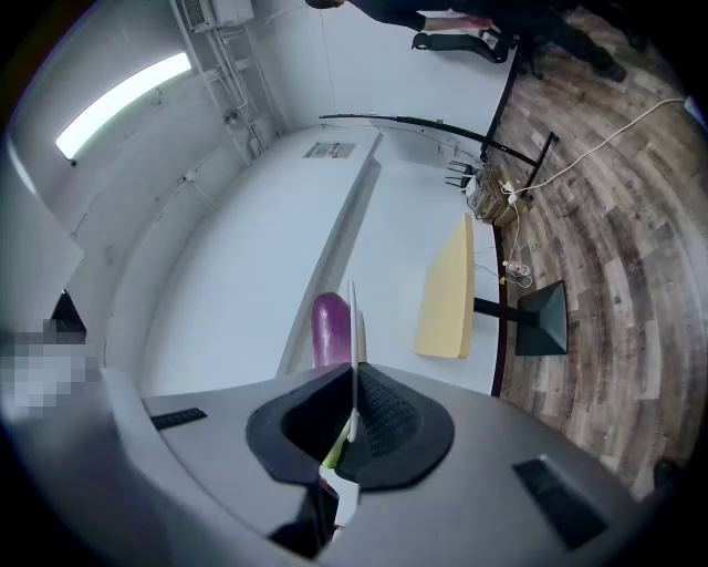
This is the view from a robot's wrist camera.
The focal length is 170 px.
The range from the camera to the point at column 401, row 248 is 1.30 m.
The range from the camera to the point at column 264, row 218 is 1.32 m.
The distance from the point at column 306, row 216 to the point at column 373, row 226 is 0.57 m.
The distance from the camera to the point at column 297, row 132 is 2.02 m.
The distance from the camera to the point at column 340, row 192 is 1.37 m.
For the point at column 373, row 226 versus the point at column 256, row 351, closer to the camera is the point at column 256, row 351.
